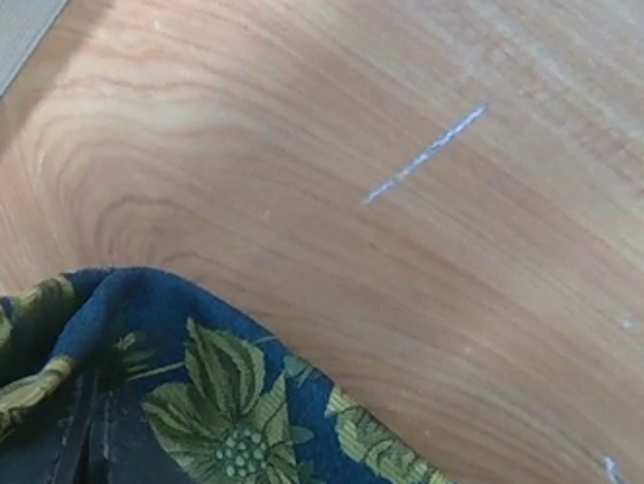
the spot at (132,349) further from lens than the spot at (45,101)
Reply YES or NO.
NO
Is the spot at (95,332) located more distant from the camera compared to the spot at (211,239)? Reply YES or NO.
NO
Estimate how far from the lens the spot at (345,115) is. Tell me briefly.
About 14.2 centimetres.
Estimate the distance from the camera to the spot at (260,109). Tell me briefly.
It's roughly 14.7 centimetres from the lens.
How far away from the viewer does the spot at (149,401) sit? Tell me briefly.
Roughly 14.0 centimetres.
